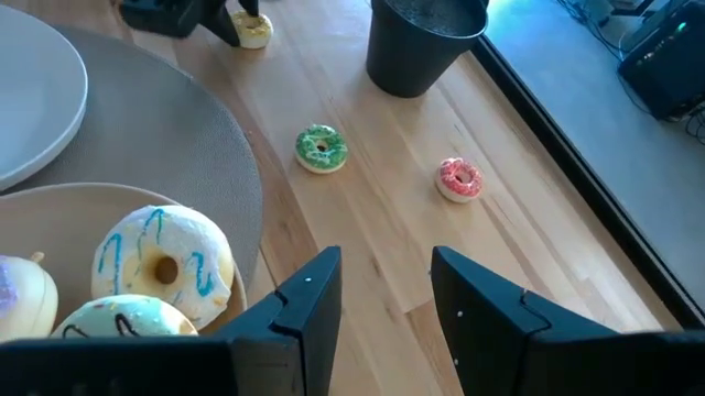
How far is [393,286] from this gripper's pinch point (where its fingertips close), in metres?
0.20

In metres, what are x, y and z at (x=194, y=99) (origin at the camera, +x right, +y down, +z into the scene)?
(-0.153, -0.093, 0.332)

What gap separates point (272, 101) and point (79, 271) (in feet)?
0.70

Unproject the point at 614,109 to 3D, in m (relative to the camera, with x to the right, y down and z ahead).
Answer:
(1.514, -0.532, 2.098)

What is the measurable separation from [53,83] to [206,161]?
0.452 feet

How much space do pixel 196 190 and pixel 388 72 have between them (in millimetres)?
230

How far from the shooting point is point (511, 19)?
7.602ft

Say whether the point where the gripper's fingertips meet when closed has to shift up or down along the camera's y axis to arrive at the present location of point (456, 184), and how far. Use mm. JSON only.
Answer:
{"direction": "up", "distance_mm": 33}

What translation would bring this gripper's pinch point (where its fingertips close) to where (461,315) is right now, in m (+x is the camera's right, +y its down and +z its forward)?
(0.013, 0.009, -0.026)

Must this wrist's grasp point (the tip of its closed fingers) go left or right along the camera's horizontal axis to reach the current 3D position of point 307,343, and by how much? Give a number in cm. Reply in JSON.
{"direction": "left", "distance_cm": 1.9}

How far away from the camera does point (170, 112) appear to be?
1.044 ft

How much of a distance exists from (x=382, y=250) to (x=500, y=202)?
0.491 feet

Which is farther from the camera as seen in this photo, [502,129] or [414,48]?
[502,129]

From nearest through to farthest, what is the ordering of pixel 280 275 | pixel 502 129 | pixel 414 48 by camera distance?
pixel 280 275
pixel 414 48
pixel 502 129

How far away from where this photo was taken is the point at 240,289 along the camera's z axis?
0.23 m

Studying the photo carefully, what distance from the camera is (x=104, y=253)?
21.1 cm

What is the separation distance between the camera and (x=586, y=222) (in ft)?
1.30

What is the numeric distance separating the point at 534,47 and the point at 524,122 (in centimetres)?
214.8

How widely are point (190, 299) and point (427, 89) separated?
33.4cm

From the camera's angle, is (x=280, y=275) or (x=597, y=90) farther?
(x=597, y=90)

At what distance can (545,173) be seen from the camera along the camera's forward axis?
1.370ft

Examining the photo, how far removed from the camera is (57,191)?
23.0 centimetres

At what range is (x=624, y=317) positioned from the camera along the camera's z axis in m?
0.34

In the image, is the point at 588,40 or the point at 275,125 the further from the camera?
the point at 588,40

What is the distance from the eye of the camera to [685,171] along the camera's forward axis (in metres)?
1.98

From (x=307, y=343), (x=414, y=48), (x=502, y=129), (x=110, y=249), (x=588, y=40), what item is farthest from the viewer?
(x=588, y=40)

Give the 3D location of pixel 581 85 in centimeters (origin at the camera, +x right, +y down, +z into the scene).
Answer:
(134.1, -68.8, 213.6)
